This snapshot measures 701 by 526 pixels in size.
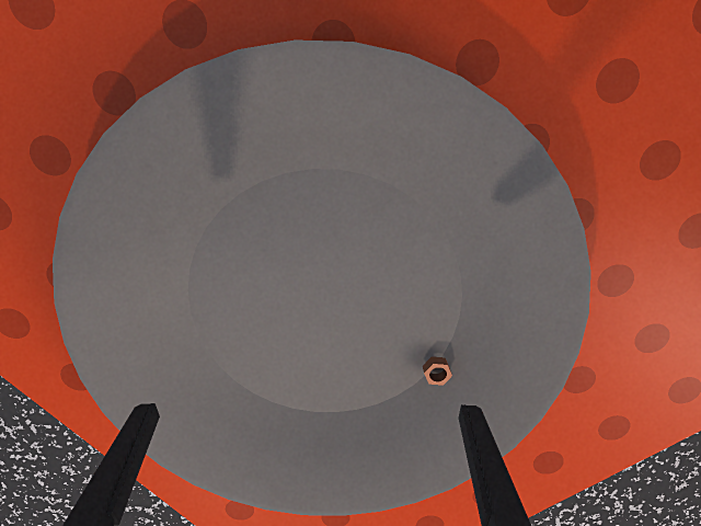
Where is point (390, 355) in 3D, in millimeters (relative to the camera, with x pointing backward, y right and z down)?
(-196, 16, 37)

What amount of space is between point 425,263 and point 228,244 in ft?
0.23

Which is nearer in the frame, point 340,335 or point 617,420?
point 340,335

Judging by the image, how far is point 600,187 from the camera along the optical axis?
0.17m

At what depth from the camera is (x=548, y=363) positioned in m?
0.18

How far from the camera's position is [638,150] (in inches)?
6.63

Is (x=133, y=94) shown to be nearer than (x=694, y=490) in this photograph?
Yes

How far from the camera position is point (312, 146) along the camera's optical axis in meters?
0.16

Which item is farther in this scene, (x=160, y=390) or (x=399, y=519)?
(x=399, y=519)

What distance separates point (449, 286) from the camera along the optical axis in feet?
0.60

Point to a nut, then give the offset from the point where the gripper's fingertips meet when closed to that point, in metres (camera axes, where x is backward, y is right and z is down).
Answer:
[440,376], offset (-0.064, 0.047, 0.006)

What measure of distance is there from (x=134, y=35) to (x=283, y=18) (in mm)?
47

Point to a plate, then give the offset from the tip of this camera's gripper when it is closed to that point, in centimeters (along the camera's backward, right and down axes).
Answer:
(320, 275), offset (-5.1, 0.0, -3.5)

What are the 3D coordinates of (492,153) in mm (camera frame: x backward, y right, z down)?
(-151, 43, -33)

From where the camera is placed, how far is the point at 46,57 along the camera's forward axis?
156mm

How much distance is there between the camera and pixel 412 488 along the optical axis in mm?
203

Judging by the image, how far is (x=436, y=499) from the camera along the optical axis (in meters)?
0.23

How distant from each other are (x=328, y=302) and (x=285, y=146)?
6.1 centimetres

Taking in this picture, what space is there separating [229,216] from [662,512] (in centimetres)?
24.4
